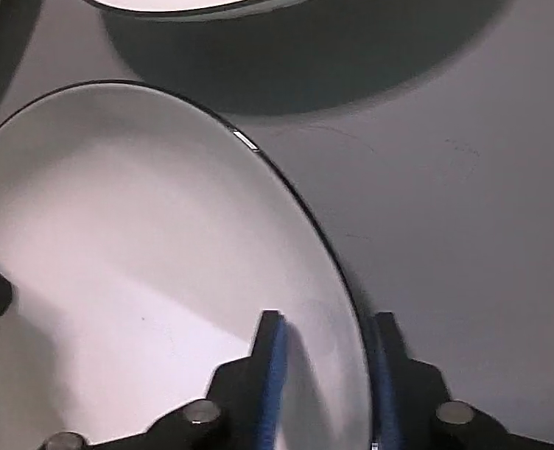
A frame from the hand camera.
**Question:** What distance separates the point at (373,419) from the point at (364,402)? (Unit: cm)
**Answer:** 0.5 centimetres

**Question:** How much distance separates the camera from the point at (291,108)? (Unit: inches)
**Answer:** 5.5 inches

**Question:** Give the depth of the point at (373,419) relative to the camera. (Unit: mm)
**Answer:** 98 millimetres

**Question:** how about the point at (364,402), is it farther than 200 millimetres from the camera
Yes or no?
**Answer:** No

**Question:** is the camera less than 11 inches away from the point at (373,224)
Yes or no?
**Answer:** Yes

